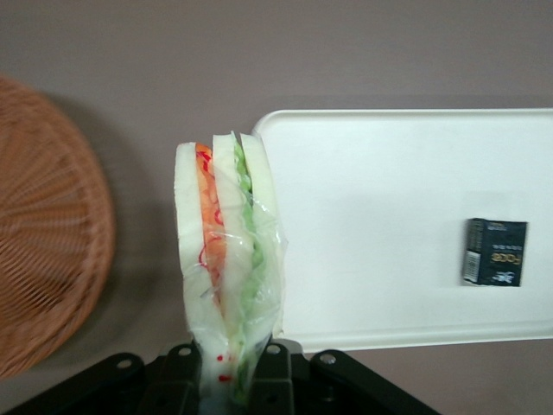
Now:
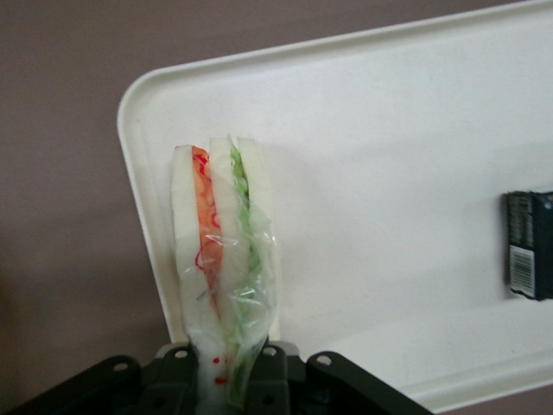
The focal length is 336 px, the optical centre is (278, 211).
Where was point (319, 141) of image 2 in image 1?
[363, 167]
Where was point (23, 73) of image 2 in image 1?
[202, 99]
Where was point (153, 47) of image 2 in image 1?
[277, 96]
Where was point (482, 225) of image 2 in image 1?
[453, 236]
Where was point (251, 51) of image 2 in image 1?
[333, 108]
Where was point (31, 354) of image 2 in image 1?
[169, 263]
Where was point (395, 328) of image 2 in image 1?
[389, 290]
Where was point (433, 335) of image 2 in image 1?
[412, 299]
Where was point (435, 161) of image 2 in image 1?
[430, 191]
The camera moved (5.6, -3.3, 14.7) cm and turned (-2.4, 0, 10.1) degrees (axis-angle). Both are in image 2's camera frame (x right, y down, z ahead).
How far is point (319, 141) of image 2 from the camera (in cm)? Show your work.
Match in image 1: (363, 167)
Lens distortion: small
Corrected for the turn = (363, 167) rotated by (2.4, 0, -10.1) degrees = (353, 138)
Shift in x = 353 - 319 = 34 px
Pixels from centre = 353 - 278 = 75 px
Depth = (focal length × move right - pixels from centre × move ahead) / shift = (336 × 5.6 - 75 × 14.7) / 34 = (1881.6 - 1102.5) / 34 = 779.1 / 34 = 22.9 cm
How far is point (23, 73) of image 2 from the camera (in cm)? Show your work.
Match in image 1: (202, 99)
Lens distortion: small
Corrected for the turn = (202, 99) rotated by (2.4, 0, -10.1) degrees = (181, 99)
Shift in x = 181 - 23 = 158 px
Pixels from centre = 181 - 278 = -97 px
Depth = (focal length × move right - pixels from centre × move ahead) / shift = (336 × 5.6 - (-97) × 14.7) / 158 = (1881.6 - (-1425.9)) / 158 = 3307.5 / 158 = 20.9 cm
